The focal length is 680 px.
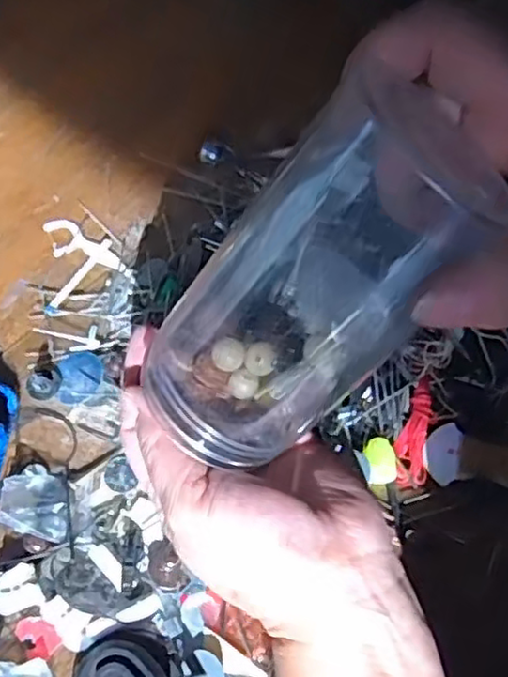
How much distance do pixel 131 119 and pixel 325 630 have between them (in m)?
0.350

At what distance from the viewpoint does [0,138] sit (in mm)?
451

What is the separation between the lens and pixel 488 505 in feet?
1.045

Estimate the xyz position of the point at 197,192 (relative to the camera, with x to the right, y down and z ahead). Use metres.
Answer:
(-0.032, -0.081, 0.427)

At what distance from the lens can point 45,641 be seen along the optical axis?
29.1 cm

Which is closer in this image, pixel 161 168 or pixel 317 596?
pixel 317 596

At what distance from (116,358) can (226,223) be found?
10.6cm

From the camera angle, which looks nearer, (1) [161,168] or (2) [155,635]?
(2) [155,635]

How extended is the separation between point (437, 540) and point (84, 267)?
24.2cm

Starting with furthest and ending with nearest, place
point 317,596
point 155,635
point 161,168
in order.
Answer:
1. point 161,168
2. point 155,635
3. point 317,596

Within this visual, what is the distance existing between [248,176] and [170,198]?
0.049 m

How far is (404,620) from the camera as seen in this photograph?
0.726ft

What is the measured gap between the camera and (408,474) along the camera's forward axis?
32.8 cm

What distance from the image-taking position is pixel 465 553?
30.7cm

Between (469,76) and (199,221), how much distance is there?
0.751 ft

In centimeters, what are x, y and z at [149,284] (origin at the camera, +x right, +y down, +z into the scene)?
(-5.7, -2.6, 38.9)

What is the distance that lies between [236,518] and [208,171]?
26.4 cm

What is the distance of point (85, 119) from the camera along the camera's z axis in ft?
1.503

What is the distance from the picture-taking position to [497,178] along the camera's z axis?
215mm

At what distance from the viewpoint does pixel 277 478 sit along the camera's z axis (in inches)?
9.60

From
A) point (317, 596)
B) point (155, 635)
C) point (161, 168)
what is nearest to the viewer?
point (317, 596)

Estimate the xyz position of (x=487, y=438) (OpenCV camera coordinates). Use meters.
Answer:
(0.118, 0.052, 0.337)
